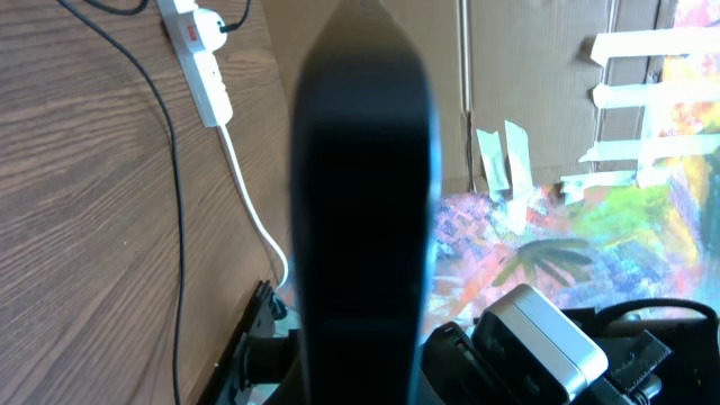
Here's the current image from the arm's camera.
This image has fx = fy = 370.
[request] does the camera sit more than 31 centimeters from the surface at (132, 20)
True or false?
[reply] True
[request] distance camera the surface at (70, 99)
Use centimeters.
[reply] Approximately 32.2 centimeters
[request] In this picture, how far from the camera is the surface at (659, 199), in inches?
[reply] Approximately 38.1 inches
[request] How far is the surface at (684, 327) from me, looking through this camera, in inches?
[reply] Approximately 7.4 inches
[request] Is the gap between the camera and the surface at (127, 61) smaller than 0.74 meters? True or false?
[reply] True
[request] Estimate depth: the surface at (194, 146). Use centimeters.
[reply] Approximately 50.0 centimeters
